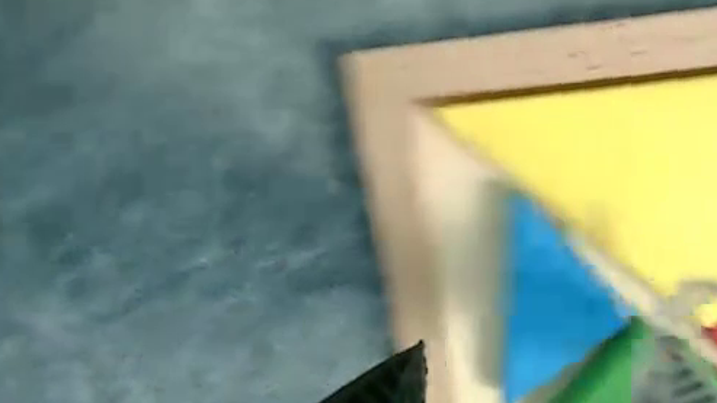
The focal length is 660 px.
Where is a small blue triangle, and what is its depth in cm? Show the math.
Pixel: (563, 312)
Edge pixels: (506, 299), (618, 303)
Apparent span = √((618 − 506)² + (303 − 299)²) = 112 px
Real span ≈ 2.3 cm
Distance from the camera = focal length × real span ÷ apparent span = 660 × 2.3 ÷ 112 = 13.6 cm
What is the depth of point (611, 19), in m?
0.12
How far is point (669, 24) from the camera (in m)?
0.11
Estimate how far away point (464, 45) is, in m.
0.12
